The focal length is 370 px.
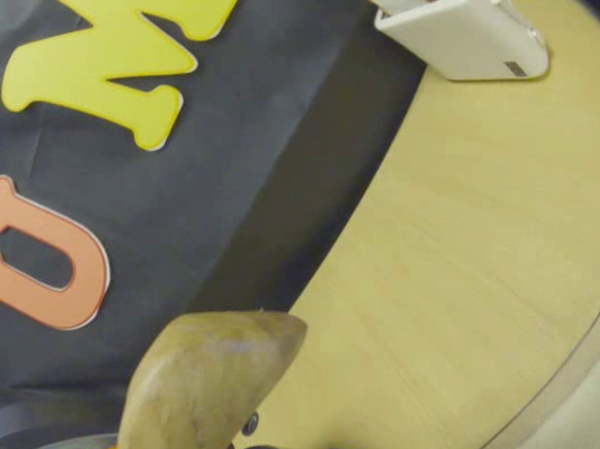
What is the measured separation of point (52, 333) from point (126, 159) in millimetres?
440

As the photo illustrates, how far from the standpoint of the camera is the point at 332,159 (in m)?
0.610

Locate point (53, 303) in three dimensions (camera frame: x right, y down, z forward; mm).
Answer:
(-460, 159, 569)

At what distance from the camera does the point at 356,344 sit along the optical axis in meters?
0.523

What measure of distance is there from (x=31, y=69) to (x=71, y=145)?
160mm

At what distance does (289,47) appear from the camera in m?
0.512

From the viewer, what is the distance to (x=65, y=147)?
19.05 inches

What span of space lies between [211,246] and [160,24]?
16.38 inches

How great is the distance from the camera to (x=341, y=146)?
1.987ft

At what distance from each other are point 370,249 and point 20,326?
705 millimetres

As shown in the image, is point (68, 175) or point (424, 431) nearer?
point (424, 431)

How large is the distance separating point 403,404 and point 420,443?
0.214ft

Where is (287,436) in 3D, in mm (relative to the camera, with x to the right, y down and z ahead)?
(7, 381, 517)

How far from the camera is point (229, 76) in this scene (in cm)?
50.8

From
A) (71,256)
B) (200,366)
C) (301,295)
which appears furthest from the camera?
(301,295)

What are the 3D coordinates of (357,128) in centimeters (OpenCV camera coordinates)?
(10.6, -18.2, 60.3)

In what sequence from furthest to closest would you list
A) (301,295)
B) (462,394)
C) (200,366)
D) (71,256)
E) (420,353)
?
(301,295) > (71,256) > (420,353) > (462,394) > (200,366)

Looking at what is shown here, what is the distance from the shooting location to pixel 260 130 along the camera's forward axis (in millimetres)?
553

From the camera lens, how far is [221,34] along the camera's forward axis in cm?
47.7

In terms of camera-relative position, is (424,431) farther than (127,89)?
No

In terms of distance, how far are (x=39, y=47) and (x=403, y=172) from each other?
600 mm

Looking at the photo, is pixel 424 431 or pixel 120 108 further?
pixel 120 108

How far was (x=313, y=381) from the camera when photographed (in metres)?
0.551
